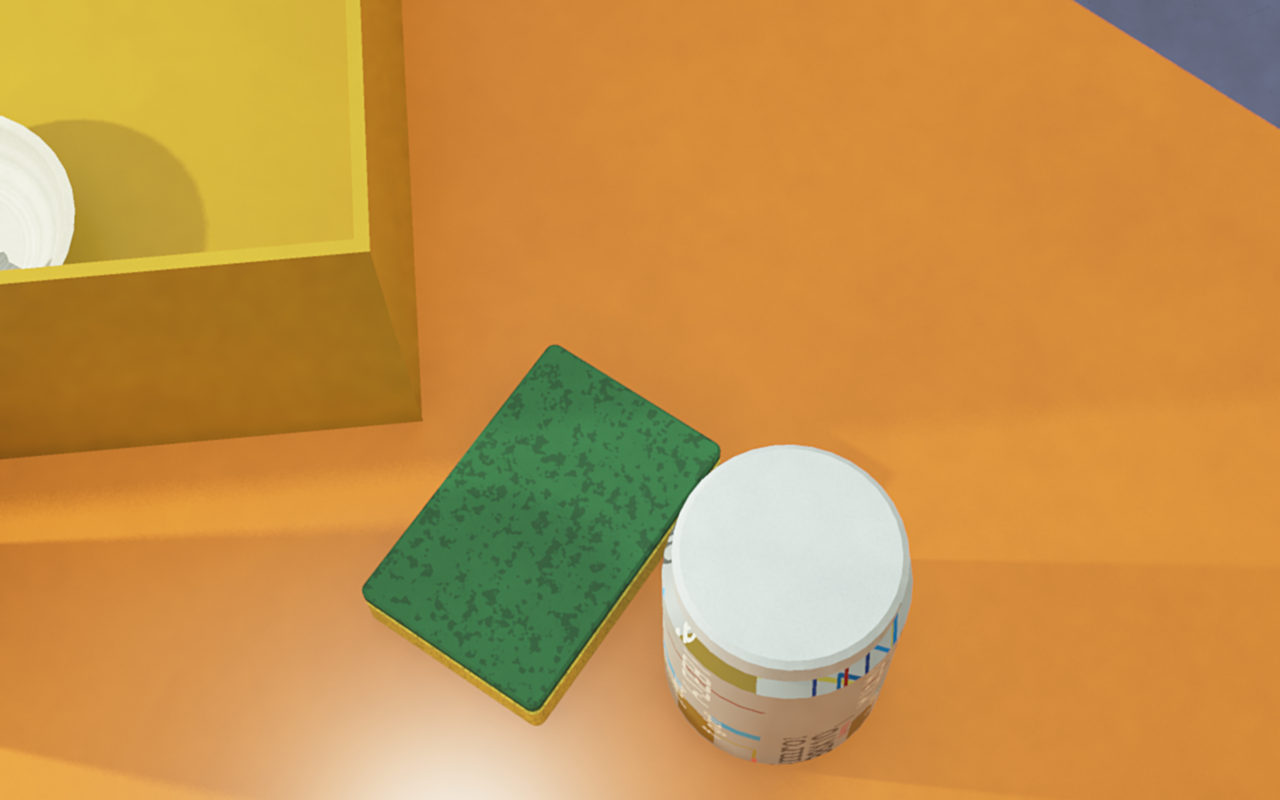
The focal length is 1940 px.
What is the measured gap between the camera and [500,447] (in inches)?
24.16

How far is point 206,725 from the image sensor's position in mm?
604

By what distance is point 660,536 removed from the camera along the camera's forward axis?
1.974 ft

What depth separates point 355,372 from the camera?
1.984 feet

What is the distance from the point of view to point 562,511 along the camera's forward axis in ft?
1.984

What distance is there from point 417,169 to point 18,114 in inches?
5.71

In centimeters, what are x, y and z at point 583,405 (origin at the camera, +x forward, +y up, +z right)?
(61.9, -0.2, -1.8)

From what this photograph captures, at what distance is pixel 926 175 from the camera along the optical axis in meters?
0.678

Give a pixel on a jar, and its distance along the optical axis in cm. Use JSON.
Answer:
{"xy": [783, 602], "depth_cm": 50.9}

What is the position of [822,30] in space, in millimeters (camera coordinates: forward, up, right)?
(703, 134, 66)

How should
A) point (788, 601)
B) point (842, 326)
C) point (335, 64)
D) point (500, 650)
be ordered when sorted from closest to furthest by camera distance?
point (788, 601), point (500, 650), point (842, 326), point (335, 64)

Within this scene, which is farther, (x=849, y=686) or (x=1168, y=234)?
(x=1168, y=234)

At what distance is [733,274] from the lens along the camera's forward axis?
0.664 m

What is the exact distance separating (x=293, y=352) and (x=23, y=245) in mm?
137

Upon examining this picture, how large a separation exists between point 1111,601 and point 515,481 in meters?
0.193

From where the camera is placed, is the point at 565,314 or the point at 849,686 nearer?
the point at 849,686

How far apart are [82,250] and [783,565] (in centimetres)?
29.4

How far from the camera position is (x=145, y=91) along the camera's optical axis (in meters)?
0.694
